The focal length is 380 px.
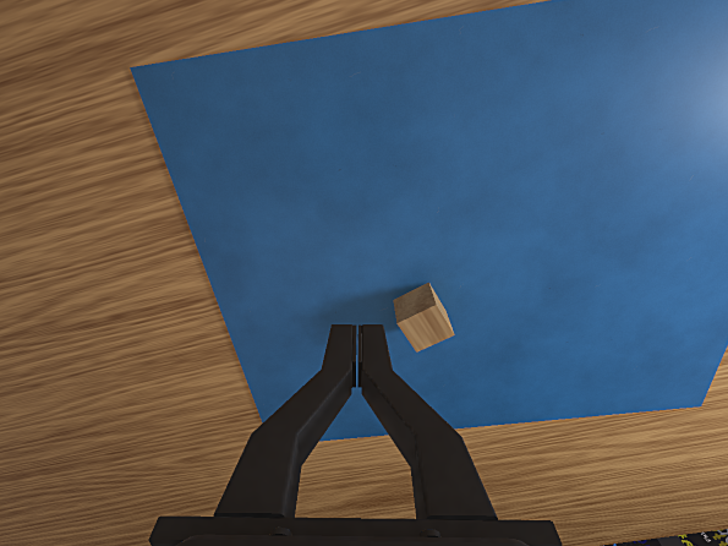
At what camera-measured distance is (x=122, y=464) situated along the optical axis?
1.429 ft

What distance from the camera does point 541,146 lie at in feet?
0.886

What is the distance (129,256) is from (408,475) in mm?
383

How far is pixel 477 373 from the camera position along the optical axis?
373 mm

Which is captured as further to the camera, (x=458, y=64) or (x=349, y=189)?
(x=349, y=189)

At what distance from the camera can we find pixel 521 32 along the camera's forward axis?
23.7cm

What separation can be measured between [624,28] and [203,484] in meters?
0.582

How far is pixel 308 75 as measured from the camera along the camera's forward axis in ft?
0.805

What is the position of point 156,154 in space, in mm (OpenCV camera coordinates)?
(-149, -85, 269)

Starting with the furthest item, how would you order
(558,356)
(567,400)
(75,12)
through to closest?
(567,400) → (558,356) → (75,12)

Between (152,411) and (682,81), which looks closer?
(682,81)

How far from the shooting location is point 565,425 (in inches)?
16.29

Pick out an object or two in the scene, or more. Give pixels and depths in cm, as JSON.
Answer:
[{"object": "cube", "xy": [422, 317], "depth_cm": 29.7}]

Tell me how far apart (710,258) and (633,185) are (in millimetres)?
104

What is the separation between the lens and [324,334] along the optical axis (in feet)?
1.138

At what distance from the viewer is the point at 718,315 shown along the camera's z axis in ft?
1.127

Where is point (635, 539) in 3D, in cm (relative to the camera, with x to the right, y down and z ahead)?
(37.4, 36.7, 52.8)

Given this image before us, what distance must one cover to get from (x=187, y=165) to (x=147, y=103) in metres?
0.045
